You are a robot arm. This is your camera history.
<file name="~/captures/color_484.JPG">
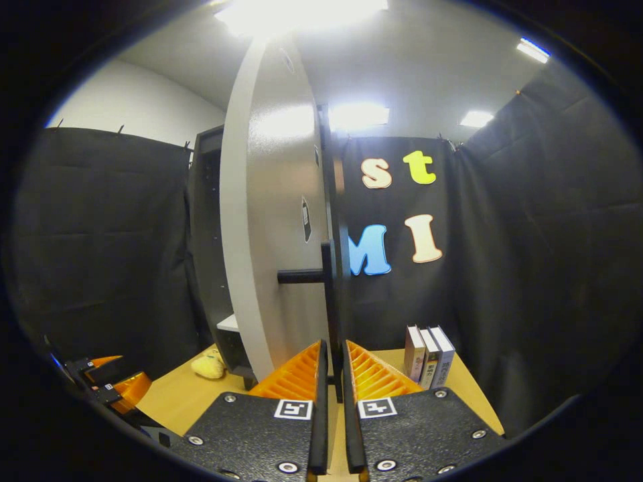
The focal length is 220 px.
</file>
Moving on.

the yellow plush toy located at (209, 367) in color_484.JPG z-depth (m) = 0.599
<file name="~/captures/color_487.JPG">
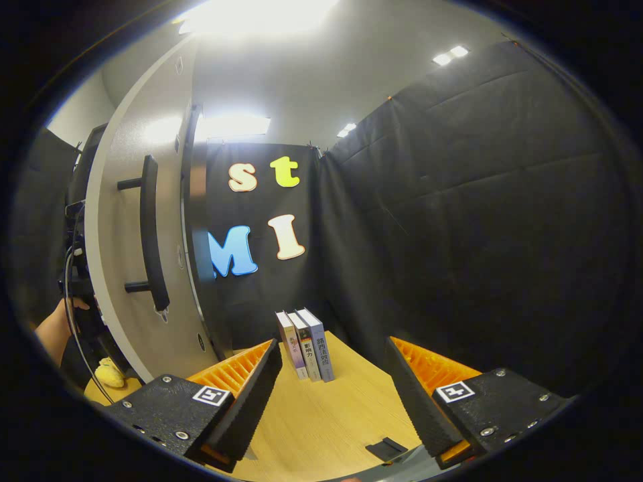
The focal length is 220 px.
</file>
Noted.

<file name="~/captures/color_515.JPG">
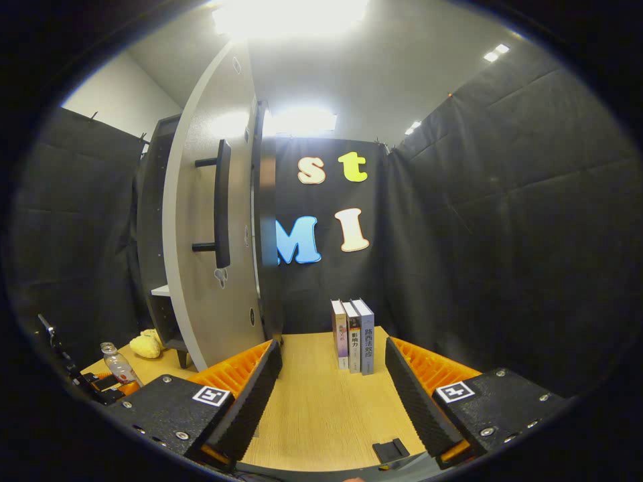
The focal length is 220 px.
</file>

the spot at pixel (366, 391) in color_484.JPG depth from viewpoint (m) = 0.070
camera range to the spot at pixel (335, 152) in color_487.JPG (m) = 1.248
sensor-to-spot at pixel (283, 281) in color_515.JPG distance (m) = 1.157
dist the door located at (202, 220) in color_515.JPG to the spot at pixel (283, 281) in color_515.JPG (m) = 0.991
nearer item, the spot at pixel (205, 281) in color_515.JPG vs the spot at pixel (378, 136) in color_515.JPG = spot at pixel (205, 281) in color_515.JPG
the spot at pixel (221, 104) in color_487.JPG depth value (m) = 1.934
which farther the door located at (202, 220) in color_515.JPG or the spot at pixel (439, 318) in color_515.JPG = spot at pixel (439, 318) in color_515.JPG
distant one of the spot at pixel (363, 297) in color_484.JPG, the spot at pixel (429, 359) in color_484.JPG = spot at pixel (363, 297) in color_484.JPG
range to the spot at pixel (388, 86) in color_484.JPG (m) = 1.764
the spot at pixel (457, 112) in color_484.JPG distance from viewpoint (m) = 1.958
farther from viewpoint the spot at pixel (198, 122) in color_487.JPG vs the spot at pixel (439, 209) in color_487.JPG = spot at pixel (439, 209) in color_487.JPG
